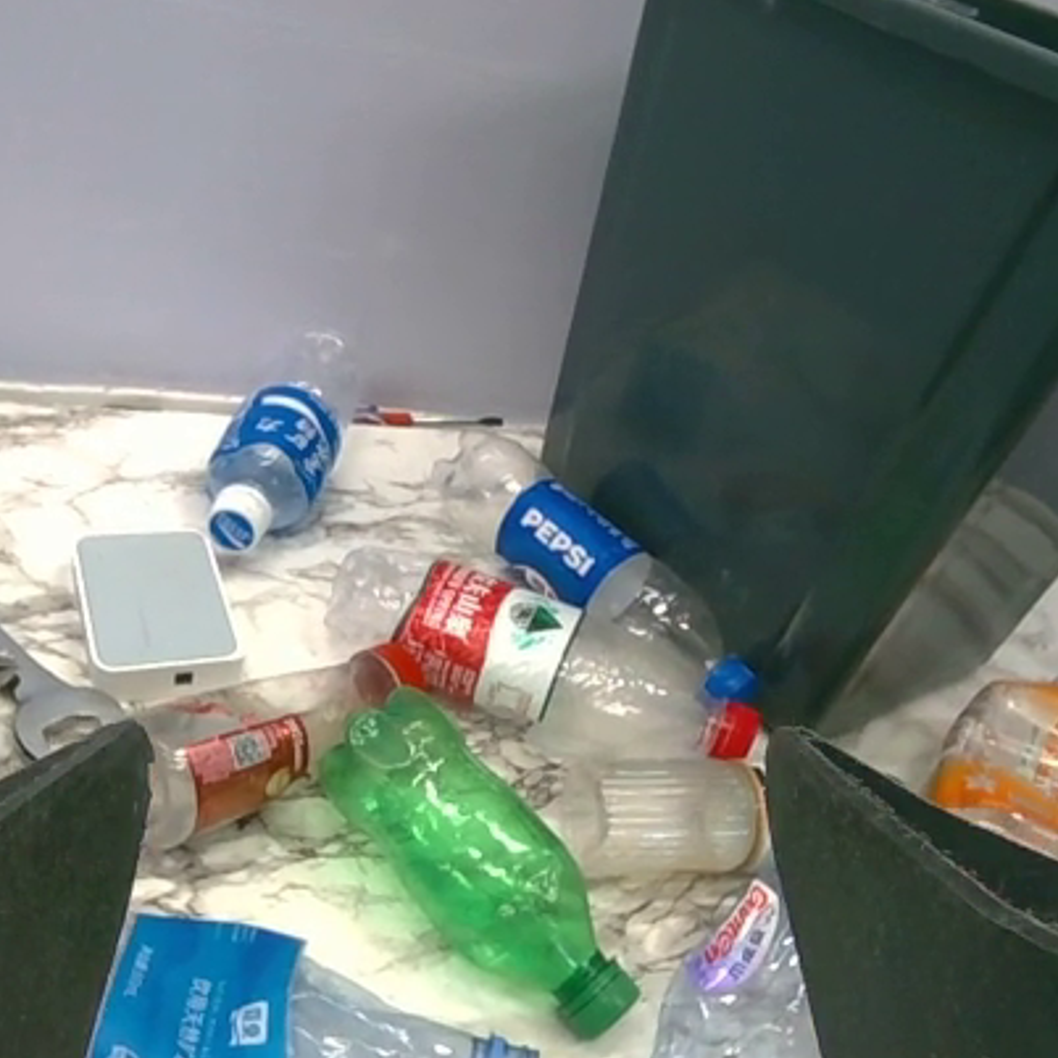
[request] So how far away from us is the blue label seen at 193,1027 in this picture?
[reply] The blue label seen at 193,1027 lies at roughly 0.339 metres from the camera.
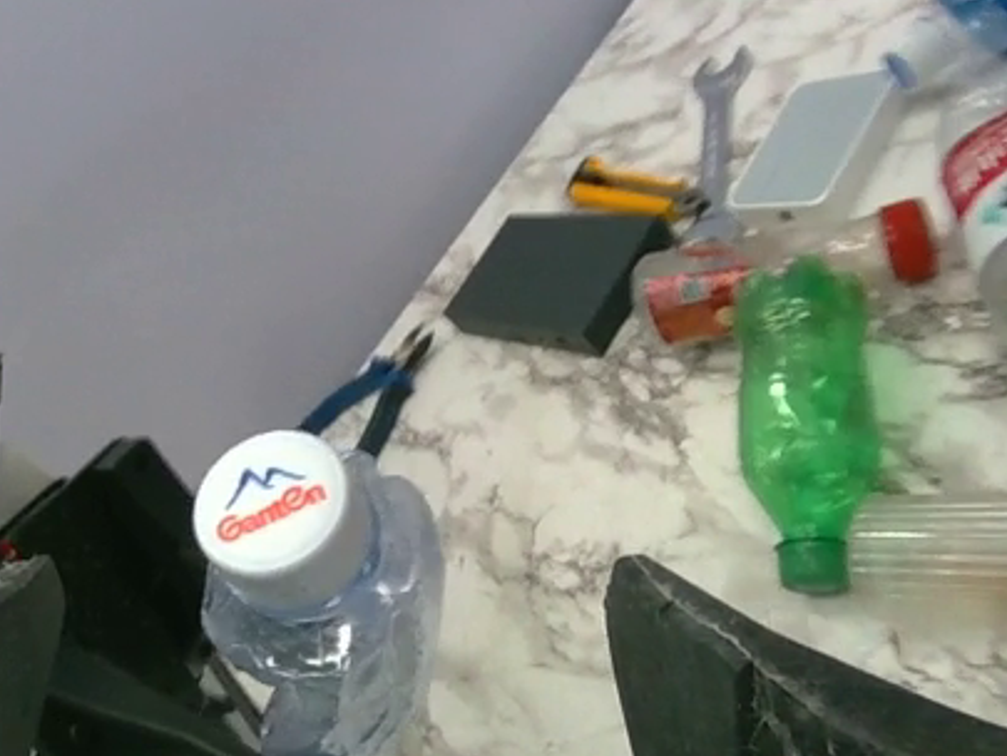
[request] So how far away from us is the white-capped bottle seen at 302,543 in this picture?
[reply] The white-capped bottle seen at 302,543 lies at roughly 0.182 metres from the camera.
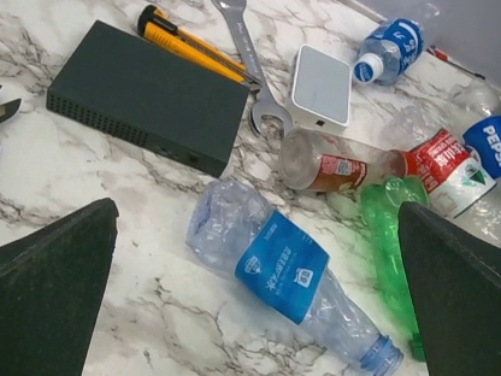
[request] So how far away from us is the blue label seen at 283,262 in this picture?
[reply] The blue label seen at 283,262 lies at roughly 0.367 metres from the camera.
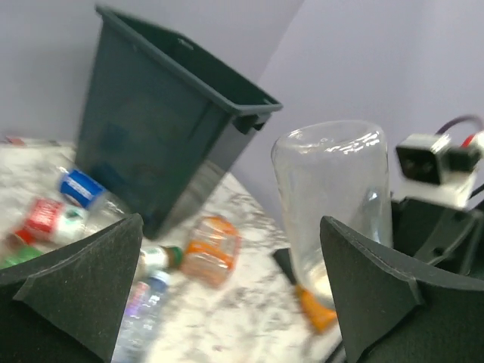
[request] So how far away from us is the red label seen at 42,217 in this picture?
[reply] The red label seen at 42,217 lies at roughly 0.467 metres from the camera.
